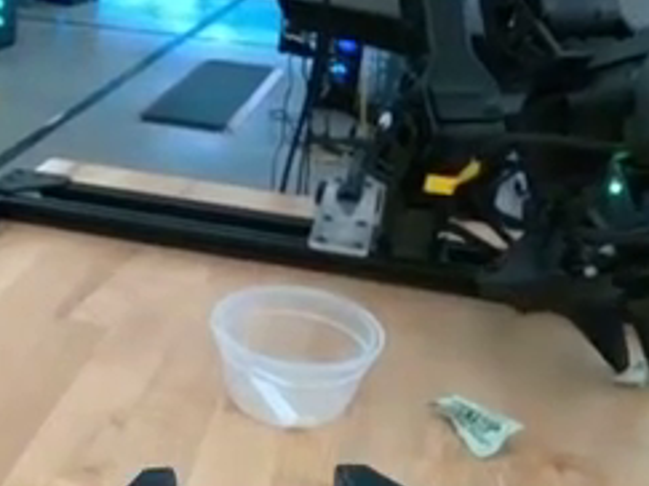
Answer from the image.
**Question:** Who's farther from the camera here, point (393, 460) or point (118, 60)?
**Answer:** point (118, 60)

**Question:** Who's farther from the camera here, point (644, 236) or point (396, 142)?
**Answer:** point (396, 142)

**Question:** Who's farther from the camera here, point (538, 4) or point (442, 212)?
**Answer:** point (442, 212)

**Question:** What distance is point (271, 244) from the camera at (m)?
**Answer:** roughly 0.757 m

